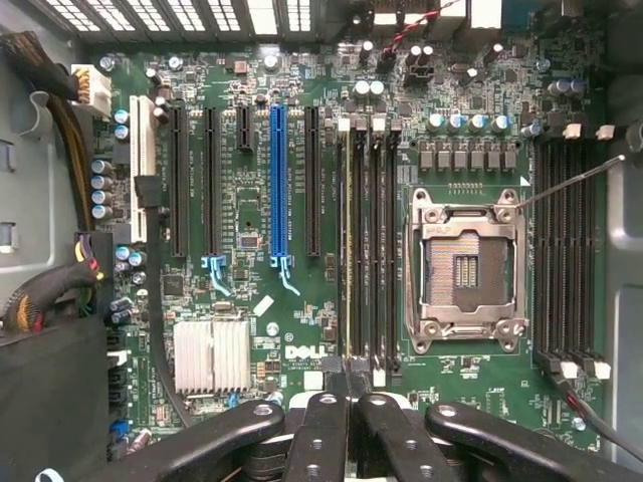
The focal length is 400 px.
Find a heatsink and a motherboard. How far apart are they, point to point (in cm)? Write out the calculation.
Heatsink: at (211, 348), depth: about 24.3 cm
Motherboard: at (329, 246), depth: about 25.1 cm
Offset in the image plane: about 9.6 cm
Depth offset = 25.1 - 24.3 = 0.8 cm
Distance = sqrt(offset in the image plane^2 + depth offset^2) = sqrt(9.6^2 + 0.8^2) = 9.6 cm
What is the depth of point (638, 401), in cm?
23.4
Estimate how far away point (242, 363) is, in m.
0.242
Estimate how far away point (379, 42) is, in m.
0.248
